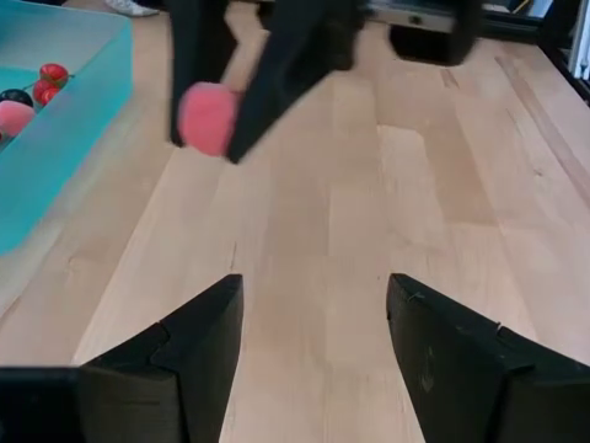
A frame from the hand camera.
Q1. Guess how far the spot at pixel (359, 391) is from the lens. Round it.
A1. Approximately 22 centimetres.

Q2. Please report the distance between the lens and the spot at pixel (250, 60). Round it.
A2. Approximately 49 centimetres.

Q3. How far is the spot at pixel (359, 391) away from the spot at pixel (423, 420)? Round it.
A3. Approximately 15 centimetres.

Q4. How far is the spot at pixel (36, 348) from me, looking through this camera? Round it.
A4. Approximately 21 centimetres.

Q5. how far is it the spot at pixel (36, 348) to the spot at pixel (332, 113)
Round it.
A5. Approximately 34 centimetres.

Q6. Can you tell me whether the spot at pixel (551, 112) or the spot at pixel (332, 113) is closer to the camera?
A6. The spot at pixel (332, 113).

